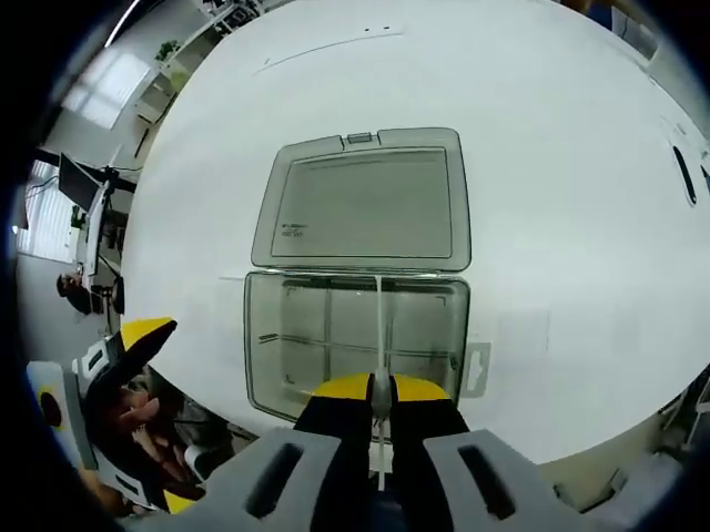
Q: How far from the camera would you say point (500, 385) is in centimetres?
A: 15.6 cm
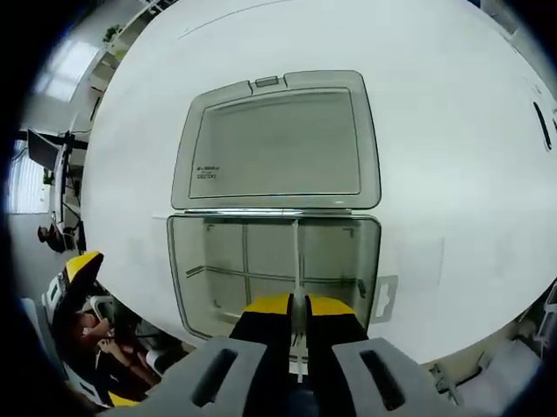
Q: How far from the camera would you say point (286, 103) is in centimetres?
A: 13.8 cm
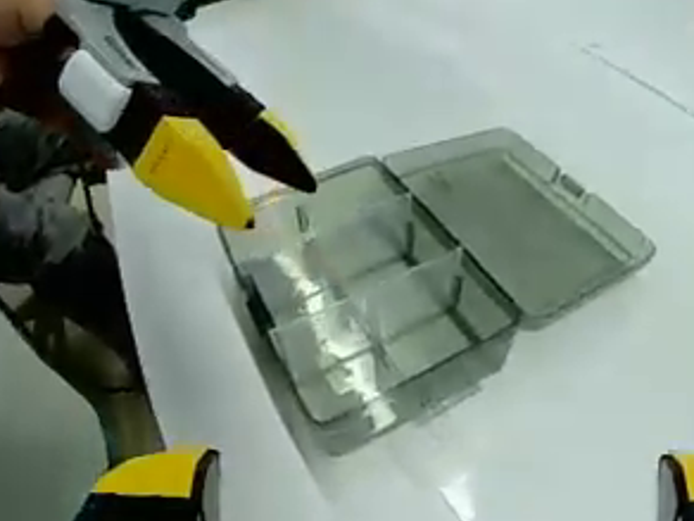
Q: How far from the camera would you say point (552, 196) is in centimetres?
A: 33.9 cm
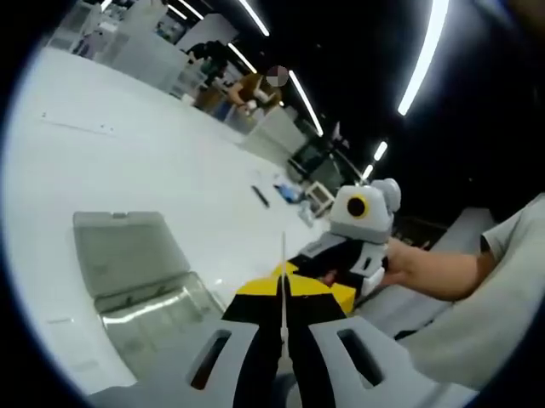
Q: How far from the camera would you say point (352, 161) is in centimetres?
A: 499.4 cm
